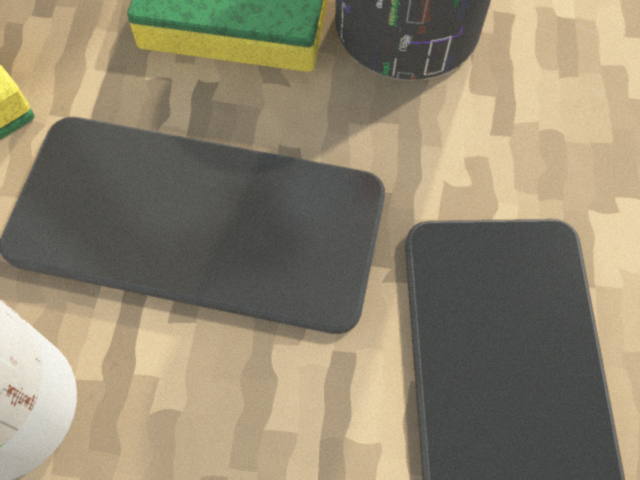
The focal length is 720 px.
1. what depth is the phone @ x=198, y=223 at
Use cm. Digits only.
31.3
2. How much distance separates the camera from pixel x=494, y=274? Use cm. Digits only.
30.4
3. Is pixel x=206, y=174 in excess of 20 cm from the lens? Reply YES or NO.
YES
4. I'd like the distance from the camera to pixel x=377, y=241. Use cm. Digits only.
31.9
5. Distance of pixel x=518, y=147 from the lens? Use cm. Digits only.
34.0
6. Estimate the camera's range to pixel x=538, y=146. Use cm. Digits only.
34.0
7. Give me the depth of pixel x=148, y=78. Use cm. Digits only.
35.6
8. From pixel x=538, y=146, how far is the phone @ x=198, y=223? Use cm. Digits only.
16.3
